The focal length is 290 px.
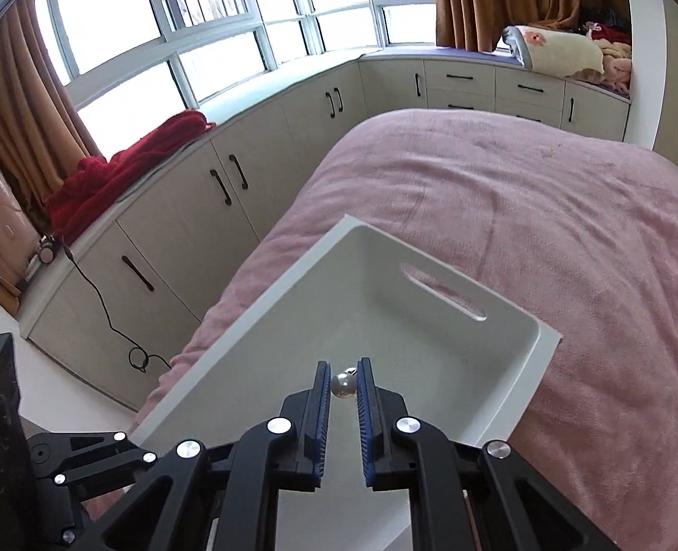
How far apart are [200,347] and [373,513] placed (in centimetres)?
26.8

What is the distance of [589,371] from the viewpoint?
0.193 m

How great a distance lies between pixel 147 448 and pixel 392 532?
0.661 ft

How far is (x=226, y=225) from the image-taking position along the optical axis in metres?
0.864

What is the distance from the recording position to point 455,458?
0.061 meters

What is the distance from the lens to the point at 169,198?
65.7 centimetres

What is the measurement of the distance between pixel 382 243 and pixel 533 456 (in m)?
0.223

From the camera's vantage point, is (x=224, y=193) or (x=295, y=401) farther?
(x=224, y=193)

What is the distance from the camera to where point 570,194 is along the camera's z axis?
334 mm

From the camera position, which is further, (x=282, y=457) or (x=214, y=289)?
(x=214, y=289)

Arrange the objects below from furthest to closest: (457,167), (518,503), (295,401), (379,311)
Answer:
(457,167) > (379,311) > (295,401) > (518,503)

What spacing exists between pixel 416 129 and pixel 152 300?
2.455 feet

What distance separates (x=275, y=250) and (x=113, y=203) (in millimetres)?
532

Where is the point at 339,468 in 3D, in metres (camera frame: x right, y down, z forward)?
(0.000, 0.161, 0.209)

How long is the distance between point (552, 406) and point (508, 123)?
536mm

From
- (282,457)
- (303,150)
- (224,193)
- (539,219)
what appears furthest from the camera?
(303,150)

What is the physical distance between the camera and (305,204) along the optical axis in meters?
0.450

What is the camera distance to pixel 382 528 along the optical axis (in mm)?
167

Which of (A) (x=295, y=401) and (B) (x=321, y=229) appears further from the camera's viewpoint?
(B) (x=321, y=229)

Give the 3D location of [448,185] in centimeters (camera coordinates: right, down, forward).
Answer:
(15.8, -13.3, 39.2)

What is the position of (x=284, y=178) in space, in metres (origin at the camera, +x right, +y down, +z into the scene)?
(-0.206, -0.366, 1.053)

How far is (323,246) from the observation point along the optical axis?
0.223 m

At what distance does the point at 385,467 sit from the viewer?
0.063 m
